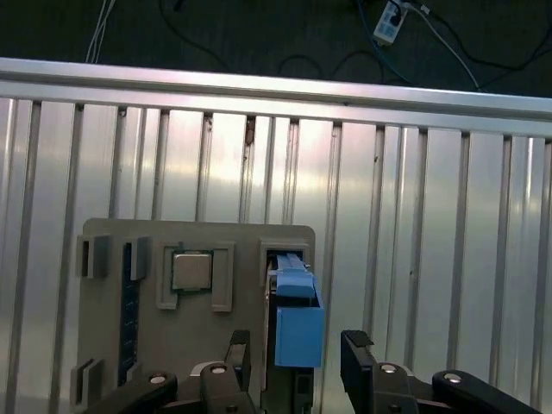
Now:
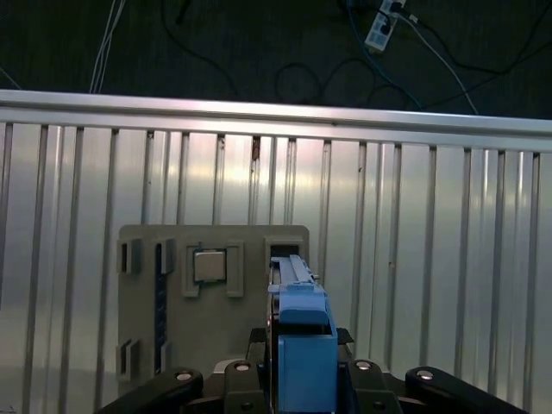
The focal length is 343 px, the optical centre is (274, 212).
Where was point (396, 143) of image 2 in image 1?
[421, 128]
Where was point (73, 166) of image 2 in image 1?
[27, 148]
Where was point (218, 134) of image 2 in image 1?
[205, 112]
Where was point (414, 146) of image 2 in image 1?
[443, 131]
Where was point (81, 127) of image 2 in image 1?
[38, 101]
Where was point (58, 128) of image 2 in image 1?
[10, 101]
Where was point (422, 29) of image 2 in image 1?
[434, 21]
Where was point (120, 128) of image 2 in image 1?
[85, 104]
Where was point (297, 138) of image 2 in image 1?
[301, 119]
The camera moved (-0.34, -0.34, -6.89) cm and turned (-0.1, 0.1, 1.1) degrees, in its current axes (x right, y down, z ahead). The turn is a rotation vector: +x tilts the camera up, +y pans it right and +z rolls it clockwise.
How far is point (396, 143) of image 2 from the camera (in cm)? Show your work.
Match in image 1: (421, 128)
Lens distortion: small
Without the rotation = (421, 128) rotated by (0.1, -0.1, -1.1) degrees = (419, 125)
Disparity in x = 419 − 396 = 23 px
Pixels from centre = 419 − 274 = 145 px
Depth = (focal length × move right − pixels from centre × move ahead) / disparity = (343 × (-0.34) − 145 × (-6.89)) / 23 = (-116.62 − (-999.05)) / 23 = 882.43 / 23 = 38.4 cm
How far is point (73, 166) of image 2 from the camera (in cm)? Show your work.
Match in image 1: (27, 148)
Lens distortion: small
Without the rotation = (27, 148) rotated by (0.1, -0.1, -1.1) degrees = (25, 152)
Disparity in x = 25 − 73 = -48 px
Pixels from centre = 25 − 274 = -249 px
Depth = (focal length × move right − pixels from centre × move ahead) / disparity = (343 × (-0.34) − (-249) × (-6.89)) / (-48) = (-116.62 − 1715.61) / (-48) = -1832.23 / (-48) = 38.2 cm
